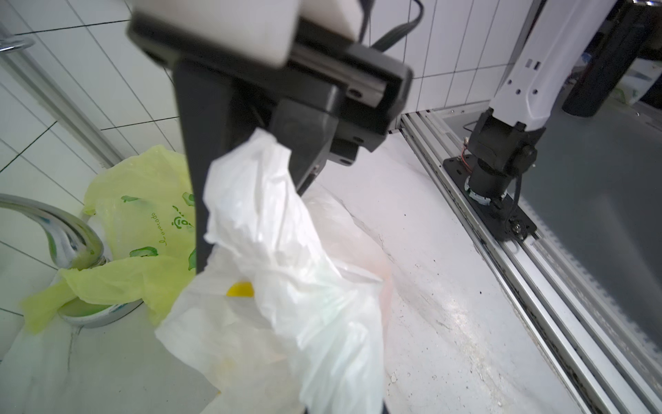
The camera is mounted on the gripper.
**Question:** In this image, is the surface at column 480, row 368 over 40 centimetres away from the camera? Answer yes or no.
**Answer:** No

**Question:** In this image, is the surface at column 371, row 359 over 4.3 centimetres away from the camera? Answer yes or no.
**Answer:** Yes

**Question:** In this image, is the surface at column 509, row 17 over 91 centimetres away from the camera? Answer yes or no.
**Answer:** No

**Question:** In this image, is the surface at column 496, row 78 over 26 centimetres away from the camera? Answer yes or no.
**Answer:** Yes

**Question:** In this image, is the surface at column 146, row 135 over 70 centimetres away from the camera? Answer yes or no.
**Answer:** No

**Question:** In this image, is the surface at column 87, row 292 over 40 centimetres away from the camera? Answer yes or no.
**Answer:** No

